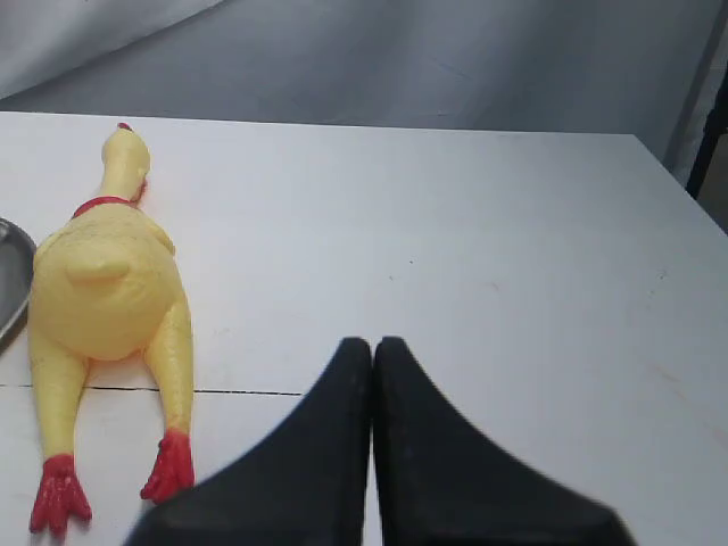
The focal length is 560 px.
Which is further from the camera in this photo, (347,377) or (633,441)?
(633,441)

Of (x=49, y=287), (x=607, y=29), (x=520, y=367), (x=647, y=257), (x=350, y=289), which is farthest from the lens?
(x=607, y=29)

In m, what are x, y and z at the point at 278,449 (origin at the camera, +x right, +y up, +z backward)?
(-0.011, -0.026, -0.072)

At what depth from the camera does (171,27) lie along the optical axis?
89.6 centimetres

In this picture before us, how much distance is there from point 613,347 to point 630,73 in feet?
2.37

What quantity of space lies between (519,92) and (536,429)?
2.474 feet

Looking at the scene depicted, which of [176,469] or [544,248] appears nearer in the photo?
[176,469]

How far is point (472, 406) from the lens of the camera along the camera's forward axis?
334 mm

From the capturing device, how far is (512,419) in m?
0.33

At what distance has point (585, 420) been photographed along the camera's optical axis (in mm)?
329

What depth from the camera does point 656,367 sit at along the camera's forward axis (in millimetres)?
366

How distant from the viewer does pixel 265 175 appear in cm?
56.3

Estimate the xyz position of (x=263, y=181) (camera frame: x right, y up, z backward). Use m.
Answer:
(-0.098, 0.067, -0.552)

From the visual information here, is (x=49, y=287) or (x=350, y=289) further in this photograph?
(x=350, y=289)

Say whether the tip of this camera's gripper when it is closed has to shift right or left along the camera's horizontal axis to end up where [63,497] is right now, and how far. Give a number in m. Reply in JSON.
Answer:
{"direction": "left", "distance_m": 0.143}

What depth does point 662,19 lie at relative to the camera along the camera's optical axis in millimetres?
897

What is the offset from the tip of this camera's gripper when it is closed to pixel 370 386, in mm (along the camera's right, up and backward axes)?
(0, 10, 24)

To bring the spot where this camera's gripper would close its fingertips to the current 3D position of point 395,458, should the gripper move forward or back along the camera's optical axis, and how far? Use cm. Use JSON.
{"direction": "back", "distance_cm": 4.9}

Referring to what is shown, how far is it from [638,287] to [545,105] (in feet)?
2.00

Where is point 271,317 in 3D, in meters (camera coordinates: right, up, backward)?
(-0.064, -0.048, -0.391)

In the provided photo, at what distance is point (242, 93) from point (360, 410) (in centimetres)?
94.4

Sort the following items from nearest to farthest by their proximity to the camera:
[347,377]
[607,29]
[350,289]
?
[347,377] < [350,289] < [607,29]

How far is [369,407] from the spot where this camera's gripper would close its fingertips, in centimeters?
2.5

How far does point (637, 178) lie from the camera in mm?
587

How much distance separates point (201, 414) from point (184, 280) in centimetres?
13.0

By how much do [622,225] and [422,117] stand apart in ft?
1.75

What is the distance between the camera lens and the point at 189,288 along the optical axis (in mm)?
414
